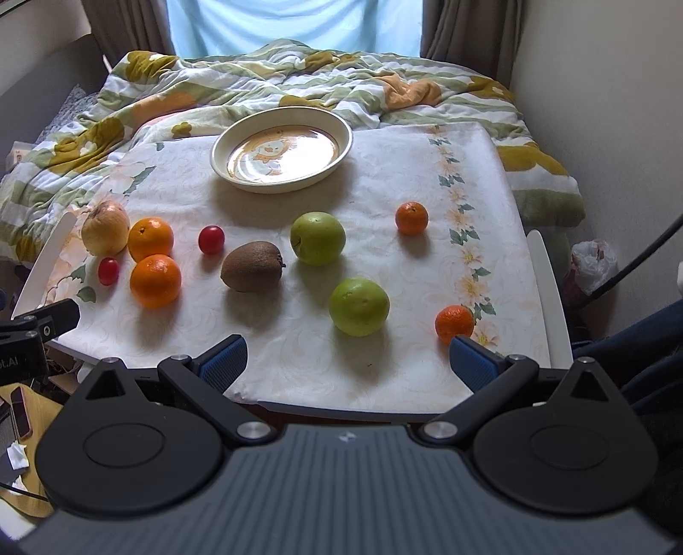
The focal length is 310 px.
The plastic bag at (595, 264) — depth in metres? 0.636
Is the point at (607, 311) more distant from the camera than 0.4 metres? yes
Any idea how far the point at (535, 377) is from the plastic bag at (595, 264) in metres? 0.816
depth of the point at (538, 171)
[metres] 0.561
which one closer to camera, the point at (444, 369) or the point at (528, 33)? point at (444, 369)
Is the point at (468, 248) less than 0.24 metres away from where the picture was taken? no
